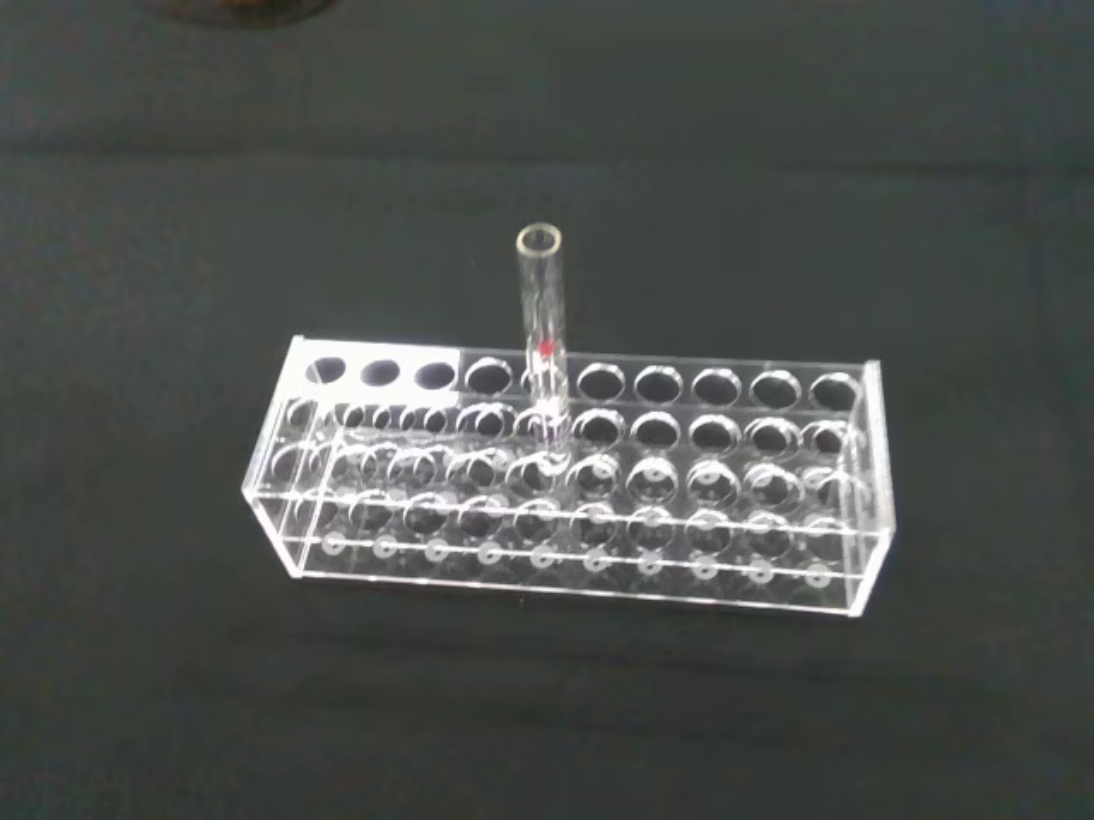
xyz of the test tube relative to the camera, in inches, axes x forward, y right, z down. (15.9, -0.1, -1.2)
